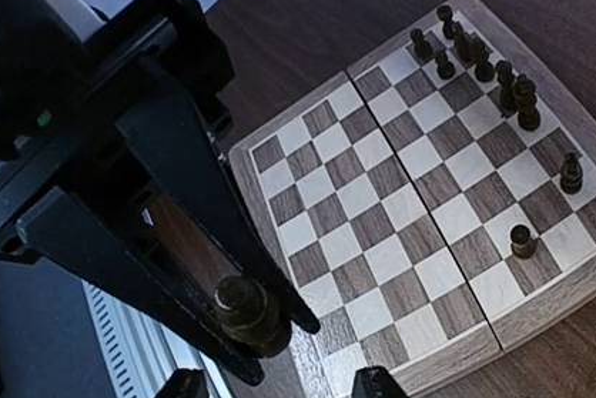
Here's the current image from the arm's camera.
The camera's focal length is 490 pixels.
Q1. Looking at the image, does the board @ (388, 186) sit to the right of the end effector? (Y/N)
A1. Y

Q2. Camera-to-dark pawn @ (572, 173) range?
A2. Looks like 26.6 cm.

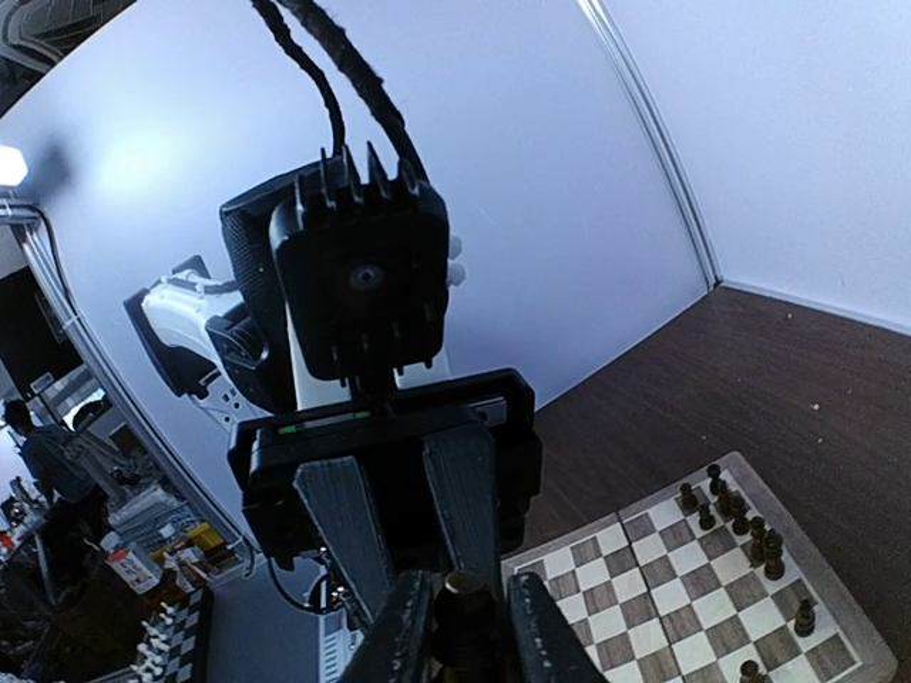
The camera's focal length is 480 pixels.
Q3. Looking at the image, does the dark pawn @ (706, 520) sit to the right of the end effector? (Y/N)
A3. Y

Q4. Camera-to-board @ (665, 601) range?
A4. Looks like 34.3 cm.

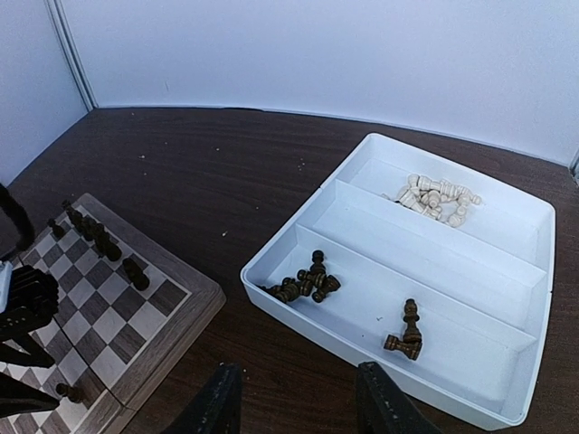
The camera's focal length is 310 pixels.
Q5. Looking at the image, does the dark pawn @ (59, 231) sit to the right of the end effector? (Y/N)
A5. N

Q6. Camera-to-dark pawn @ (59, 231) range?
A6. Looks like 32.7 cm.

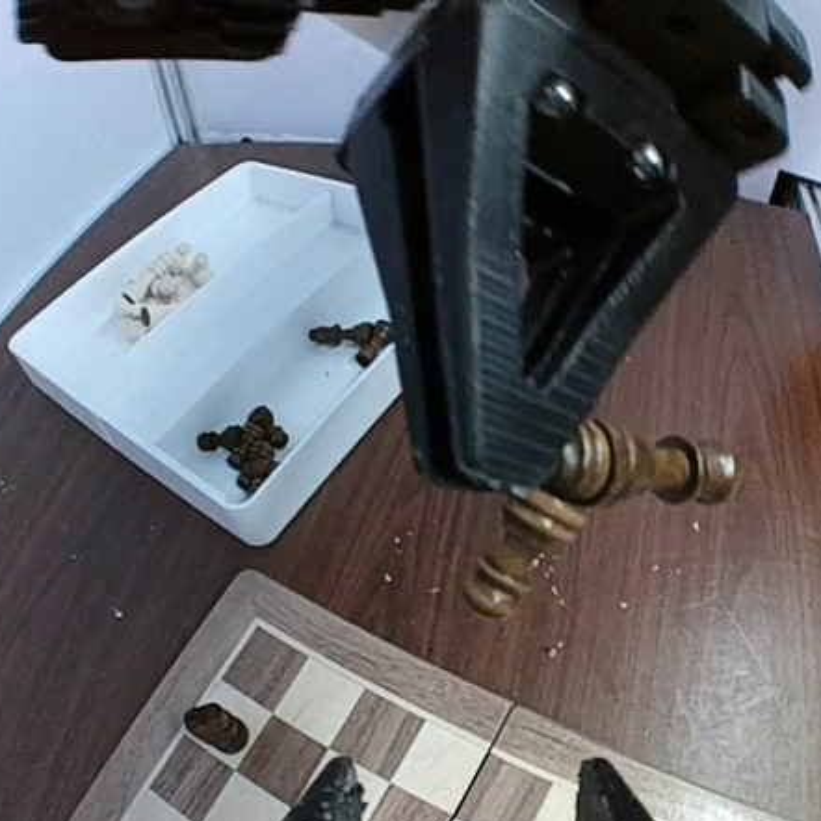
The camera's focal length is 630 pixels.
Q7. Looking at the image, does the white tray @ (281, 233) sit to the right of the end effector? (Y/N)
A7. N

Q8. Camera-to-checkered board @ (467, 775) range?
A8. Looks like 23.2 cm.

